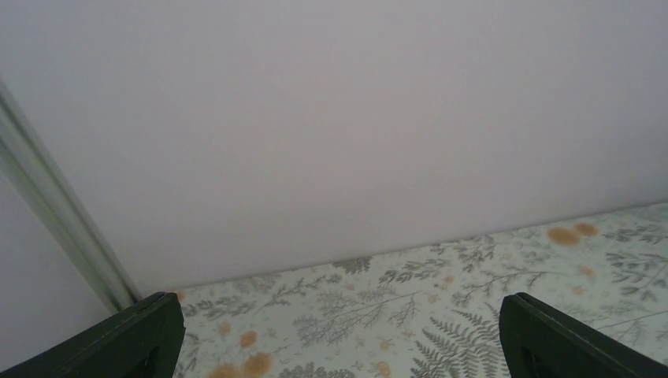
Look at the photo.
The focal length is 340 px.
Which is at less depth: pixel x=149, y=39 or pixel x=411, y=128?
Pixel x=149, y=39

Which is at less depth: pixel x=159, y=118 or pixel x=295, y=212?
Pixel x=159, y=118

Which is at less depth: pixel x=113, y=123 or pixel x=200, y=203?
Pixel x=113, y=123

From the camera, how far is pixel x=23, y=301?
About 0.336m

